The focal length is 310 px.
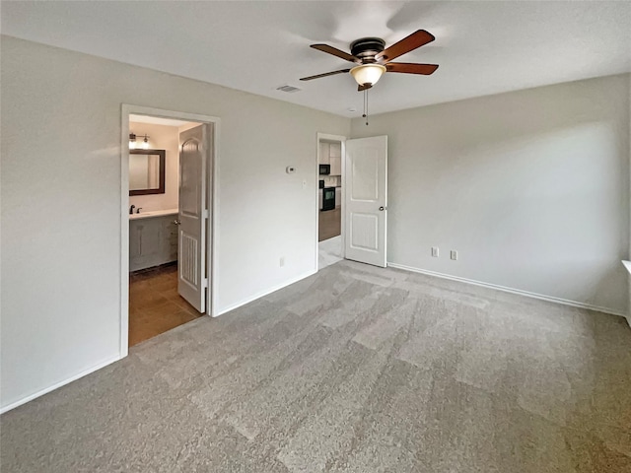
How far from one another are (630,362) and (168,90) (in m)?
4.48

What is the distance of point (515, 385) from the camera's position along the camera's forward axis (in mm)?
2191

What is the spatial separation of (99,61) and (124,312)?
6.52 ft

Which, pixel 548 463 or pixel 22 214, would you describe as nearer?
pixel 548 463

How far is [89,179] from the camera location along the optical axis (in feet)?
7.61

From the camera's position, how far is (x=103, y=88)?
2.34 meters

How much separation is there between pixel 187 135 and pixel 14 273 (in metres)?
2.09

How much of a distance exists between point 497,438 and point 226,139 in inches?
130

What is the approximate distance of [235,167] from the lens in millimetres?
3363

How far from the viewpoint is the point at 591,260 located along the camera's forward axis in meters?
3.35

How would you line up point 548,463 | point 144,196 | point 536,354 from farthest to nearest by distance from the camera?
1. point 144,196
2. point 536,354
3. point 548,463

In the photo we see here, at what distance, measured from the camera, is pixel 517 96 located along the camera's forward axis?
3.60m

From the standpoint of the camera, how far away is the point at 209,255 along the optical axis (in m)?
3.27

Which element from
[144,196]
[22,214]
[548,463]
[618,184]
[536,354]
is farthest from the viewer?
[144,196]

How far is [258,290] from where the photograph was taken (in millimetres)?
3828

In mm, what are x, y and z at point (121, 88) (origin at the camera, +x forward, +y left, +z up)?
(2447, 1545, 1183)

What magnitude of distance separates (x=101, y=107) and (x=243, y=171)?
141 centimetres

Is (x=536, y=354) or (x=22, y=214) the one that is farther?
(x=536, y=354)

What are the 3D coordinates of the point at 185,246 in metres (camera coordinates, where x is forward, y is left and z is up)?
(3.65, 1.54, -0.12)

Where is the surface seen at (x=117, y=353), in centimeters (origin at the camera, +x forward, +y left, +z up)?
(254, 164, -97)

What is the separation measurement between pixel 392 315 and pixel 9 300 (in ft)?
10.4

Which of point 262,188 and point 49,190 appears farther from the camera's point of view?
point 262,188

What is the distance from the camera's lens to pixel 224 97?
3.19m
